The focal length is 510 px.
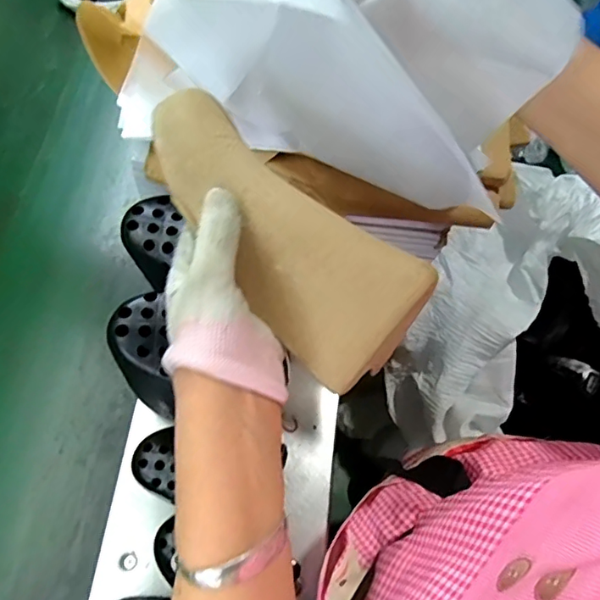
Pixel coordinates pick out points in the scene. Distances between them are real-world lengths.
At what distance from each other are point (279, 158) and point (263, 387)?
0.262 meters

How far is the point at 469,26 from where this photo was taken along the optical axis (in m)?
0.315

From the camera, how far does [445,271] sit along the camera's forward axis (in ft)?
2.763

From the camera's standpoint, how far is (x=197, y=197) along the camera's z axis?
30.8cm

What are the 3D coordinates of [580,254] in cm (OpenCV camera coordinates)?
(45.1, -7.3, 82.6)

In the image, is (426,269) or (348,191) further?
(348,191)

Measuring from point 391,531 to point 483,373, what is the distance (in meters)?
0.508

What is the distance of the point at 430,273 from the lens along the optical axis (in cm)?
28.3

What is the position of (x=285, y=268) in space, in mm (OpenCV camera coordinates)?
(-9, -18, 296)

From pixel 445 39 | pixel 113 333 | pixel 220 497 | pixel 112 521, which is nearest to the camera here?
pixel 220 497

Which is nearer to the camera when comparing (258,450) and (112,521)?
(258,450)

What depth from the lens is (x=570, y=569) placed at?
0.180 metres

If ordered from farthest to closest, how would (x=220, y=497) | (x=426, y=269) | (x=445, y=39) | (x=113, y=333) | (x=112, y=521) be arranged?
(x=112, y=521) → (x=113, y=333) → (x=445, y=39) → (x=426, y=269) → (x=220, y=497)

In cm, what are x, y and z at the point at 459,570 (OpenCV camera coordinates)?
(8.3, 14.1, 26.8)

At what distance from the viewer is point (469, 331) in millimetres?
810

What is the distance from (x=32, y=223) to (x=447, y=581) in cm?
71.9

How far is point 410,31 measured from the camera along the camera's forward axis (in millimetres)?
346

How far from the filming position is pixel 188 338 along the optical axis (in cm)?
25.6

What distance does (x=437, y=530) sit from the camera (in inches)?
11.94

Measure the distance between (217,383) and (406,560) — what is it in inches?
6.21

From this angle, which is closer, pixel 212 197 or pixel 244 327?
pixel 244 327

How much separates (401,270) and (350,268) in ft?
0.093

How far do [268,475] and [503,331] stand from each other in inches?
24.57
